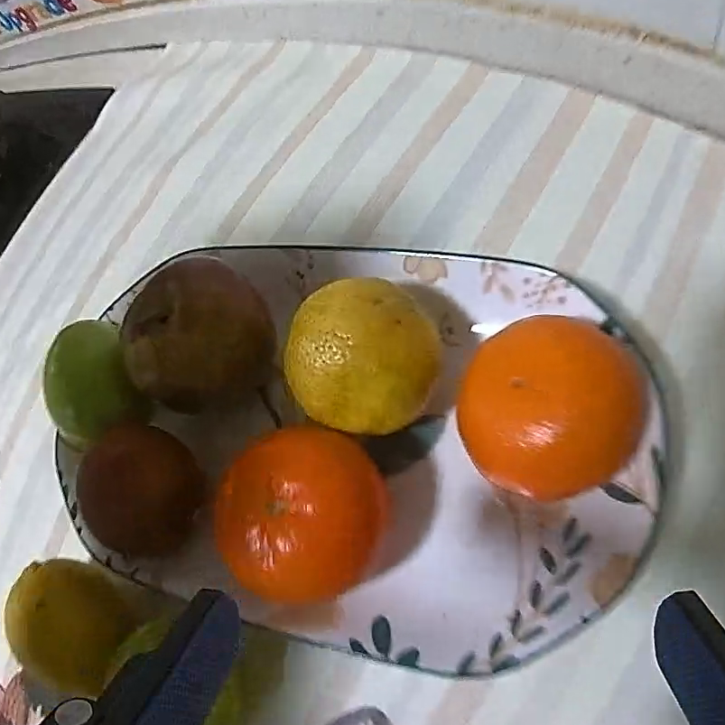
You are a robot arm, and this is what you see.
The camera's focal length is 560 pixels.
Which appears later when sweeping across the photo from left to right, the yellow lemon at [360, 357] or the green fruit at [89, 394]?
The yellow lemon.
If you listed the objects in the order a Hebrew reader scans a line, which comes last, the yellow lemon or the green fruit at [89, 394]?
The green fruit.
